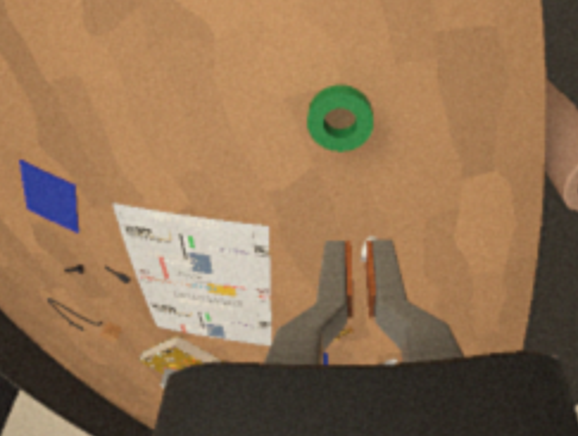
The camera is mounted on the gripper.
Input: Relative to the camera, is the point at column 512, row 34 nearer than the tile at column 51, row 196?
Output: Yes.
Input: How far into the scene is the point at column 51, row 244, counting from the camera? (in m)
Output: 0.590 m.
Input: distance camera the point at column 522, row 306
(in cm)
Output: 56.6 cm.
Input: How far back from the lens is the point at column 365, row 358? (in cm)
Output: 69.6 cm.
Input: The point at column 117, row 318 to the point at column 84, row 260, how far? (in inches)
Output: 6.3 in.
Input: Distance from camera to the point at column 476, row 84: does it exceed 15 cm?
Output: Yes.
